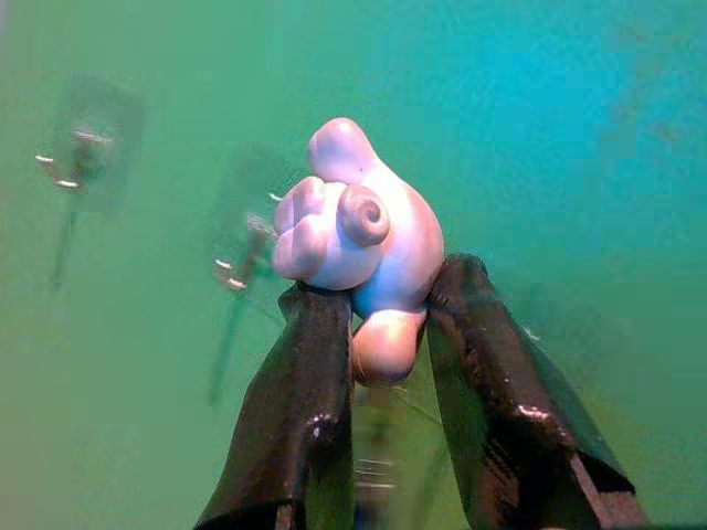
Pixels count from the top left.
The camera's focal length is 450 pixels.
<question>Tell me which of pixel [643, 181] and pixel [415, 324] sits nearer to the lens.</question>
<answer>Pixel [415, 324]</answer>
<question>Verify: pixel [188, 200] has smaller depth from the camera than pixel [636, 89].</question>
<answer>No</answer>
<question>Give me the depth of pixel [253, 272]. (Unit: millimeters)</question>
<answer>173 mm</answer>
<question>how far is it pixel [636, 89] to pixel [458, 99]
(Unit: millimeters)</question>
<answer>48 mm</answer>
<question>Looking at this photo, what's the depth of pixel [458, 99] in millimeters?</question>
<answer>141 mm</answer>
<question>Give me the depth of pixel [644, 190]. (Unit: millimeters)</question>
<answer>124 mm</answer>
